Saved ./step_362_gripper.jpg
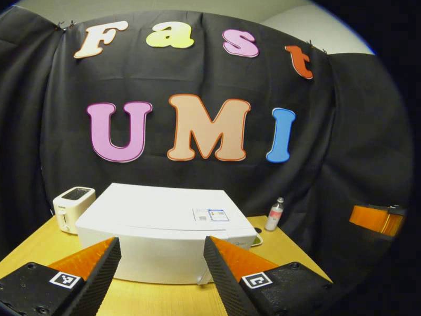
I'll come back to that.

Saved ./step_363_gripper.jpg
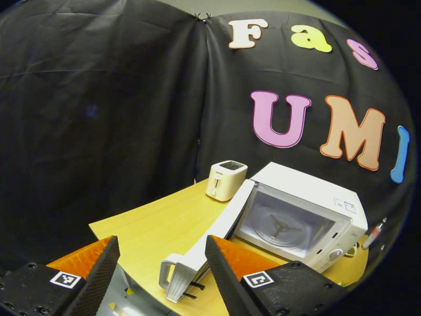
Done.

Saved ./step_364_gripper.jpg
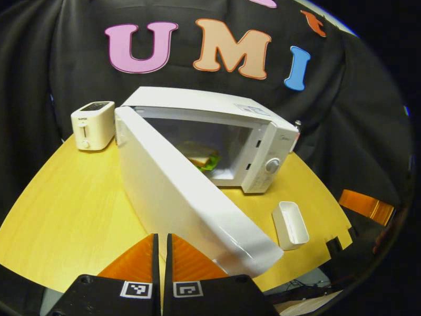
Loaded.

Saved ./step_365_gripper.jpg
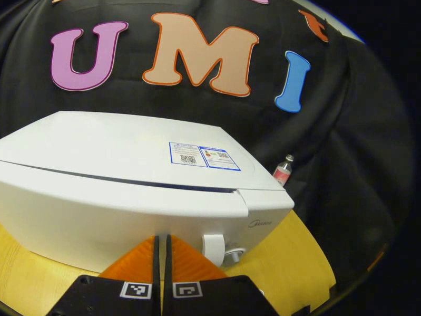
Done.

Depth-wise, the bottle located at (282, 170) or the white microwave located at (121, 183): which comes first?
The white microwave.

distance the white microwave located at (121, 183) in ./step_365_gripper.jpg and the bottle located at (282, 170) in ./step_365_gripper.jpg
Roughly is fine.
55 centimeters.

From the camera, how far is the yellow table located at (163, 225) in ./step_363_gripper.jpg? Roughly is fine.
52 centimeters.

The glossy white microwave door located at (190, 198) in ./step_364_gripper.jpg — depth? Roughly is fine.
14 centimeters.

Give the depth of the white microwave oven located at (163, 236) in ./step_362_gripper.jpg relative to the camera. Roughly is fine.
28 centimeters.

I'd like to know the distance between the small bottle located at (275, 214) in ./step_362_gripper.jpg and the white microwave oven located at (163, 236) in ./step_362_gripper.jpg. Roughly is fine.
58 centimeters.

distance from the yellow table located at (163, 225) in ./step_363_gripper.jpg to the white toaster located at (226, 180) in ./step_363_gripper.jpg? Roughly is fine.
34 centimeters.

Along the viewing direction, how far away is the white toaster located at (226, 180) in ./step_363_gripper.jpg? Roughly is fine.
73 centimeters.

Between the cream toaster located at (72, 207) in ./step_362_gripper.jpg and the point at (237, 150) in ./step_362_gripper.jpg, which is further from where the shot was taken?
The point at (237, 150) in ./step_362_gripper.jpg.

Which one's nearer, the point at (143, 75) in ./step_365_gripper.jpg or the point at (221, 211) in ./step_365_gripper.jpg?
The point at (221, 211) in ./step_365_gripper.jpg.

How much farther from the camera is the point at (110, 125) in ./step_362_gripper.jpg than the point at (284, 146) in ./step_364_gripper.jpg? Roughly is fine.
24 centimeters.

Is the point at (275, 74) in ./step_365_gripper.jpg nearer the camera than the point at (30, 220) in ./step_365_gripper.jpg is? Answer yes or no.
No.

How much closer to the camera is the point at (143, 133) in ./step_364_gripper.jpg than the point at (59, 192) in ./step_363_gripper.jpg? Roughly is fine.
24 centimeters.

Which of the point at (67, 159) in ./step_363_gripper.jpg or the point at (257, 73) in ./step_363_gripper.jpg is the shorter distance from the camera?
The point at (67, 159) in ./step_363_gripper.jpg.

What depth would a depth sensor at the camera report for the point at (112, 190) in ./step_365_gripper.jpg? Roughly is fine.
11 centimeters.

